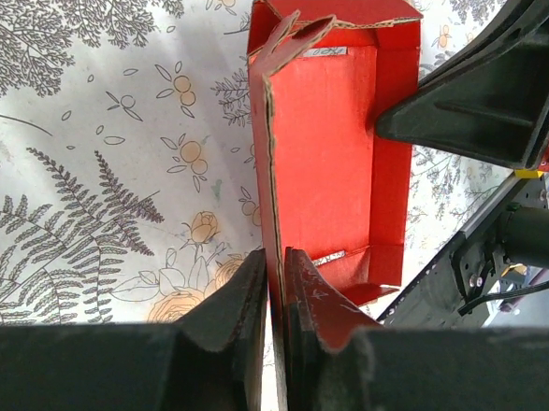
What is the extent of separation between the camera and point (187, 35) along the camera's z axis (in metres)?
0.218

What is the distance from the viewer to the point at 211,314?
8.4 cm

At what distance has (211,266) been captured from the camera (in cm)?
24.1

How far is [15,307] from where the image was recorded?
0.185 meters

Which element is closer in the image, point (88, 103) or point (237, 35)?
point (88, 103)

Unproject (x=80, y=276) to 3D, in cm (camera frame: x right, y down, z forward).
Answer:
(-9.5, 3.5, 20.0)

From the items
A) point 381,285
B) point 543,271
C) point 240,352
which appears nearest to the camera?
point 240,352

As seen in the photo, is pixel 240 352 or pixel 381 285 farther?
pixel 381 285

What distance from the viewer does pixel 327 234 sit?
240 millimetres

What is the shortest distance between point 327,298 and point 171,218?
14.8 centimetres

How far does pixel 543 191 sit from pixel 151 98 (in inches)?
18.83

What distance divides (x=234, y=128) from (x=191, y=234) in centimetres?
6.8

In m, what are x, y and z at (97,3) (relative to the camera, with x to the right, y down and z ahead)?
(-0.084, -0.096, 0.192)

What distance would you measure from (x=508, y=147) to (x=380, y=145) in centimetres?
6.8

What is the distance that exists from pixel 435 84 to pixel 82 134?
0.585ft

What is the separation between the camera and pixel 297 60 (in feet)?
0.640

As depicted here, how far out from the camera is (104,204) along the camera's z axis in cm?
20.2

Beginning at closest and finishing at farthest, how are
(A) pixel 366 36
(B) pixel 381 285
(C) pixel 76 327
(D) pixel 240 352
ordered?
(C) pixel 76 327 → (D) pixel 240 352 → (A) pixel 366 36 → (B) pixel 381 285

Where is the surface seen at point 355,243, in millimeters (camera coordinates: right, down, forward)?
(52, 24, 256)

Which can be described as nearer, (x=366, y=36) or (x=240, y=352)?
(x=240, y=352)

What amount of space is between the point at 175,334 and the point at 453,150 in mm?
212

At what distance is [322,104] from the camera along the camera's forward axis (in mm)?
210

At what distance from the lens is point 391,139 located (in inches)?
8.87
